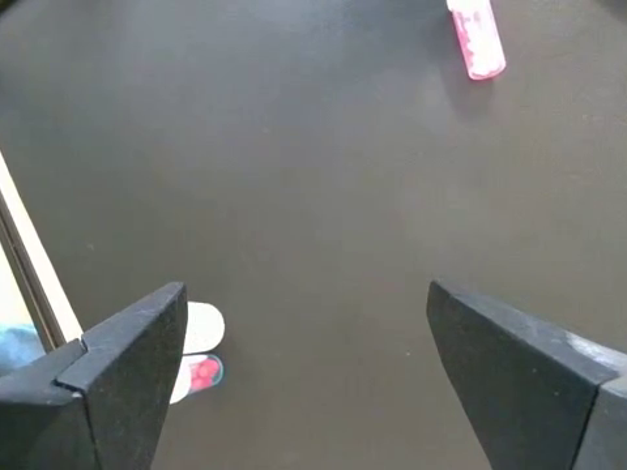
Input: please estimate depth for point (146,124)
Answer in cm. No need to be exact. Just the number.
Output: 35
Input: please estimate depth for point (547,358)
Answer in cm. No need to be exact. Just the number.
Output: 7
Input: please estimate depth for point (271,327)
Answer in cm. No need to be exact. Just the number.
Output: 29
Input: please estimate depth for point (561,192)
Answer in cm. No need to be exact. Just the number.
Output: 27
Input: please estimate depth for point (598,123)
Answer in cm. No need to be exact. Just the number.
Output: 28
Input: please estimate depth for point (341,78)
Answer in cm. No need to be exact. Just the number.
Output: 32
